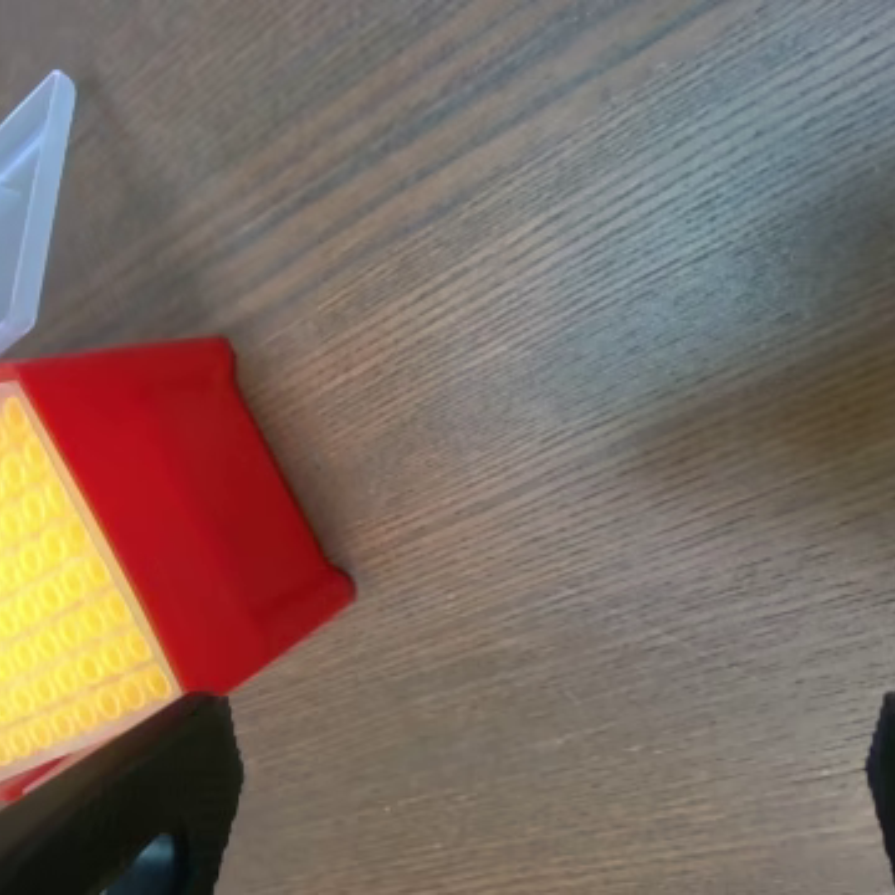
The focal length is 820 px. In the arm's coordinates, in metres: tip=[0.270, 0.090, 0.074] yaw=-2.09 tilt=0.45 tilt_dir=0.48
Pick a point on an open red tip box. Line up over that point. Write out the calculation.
Open red tip box: at (36, 597)
Going straight down, the gripper lands at: (713, 498)
Error right in the image ~ -0.140 m
Error up in the image ~ -0.027 m
Image right, in the arm's axes = (cos(yaw), sin(yaw)) = (cos(-2.09), sin(-2.09)) = (-0.496, -0.868)
Image up, in the arm's axes = (-sin(yaw), cos(yaw)) = (0.868, -0.496)
Move = error right * image right + error up * image up = -0.140 * (-0.496, -0.868) + (-0.027) * (0.868, -0.496) = (0.046, 0.135) m
New position = tip + move = (0.270, 0.090) + (0.046, 0.135) = (0.316, 0.225) m
Distance to move = sqrt(0.046**2 + 0.135**2) = 0.143 m
Lined up before the move (within 0.02 m)? 0.143 >= 0.02, so no
